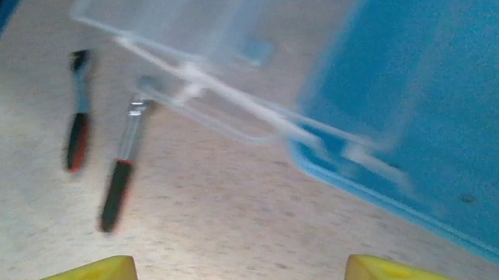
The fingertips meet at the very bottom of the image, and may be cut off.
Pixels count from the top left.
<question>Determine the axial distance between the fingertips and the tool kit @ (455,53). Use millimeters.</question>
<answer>Roughly 173 mm.</answer>
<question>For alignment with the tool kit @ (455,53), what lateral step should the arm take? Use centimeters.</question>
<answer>Probably 14.6 cm right.</answer>
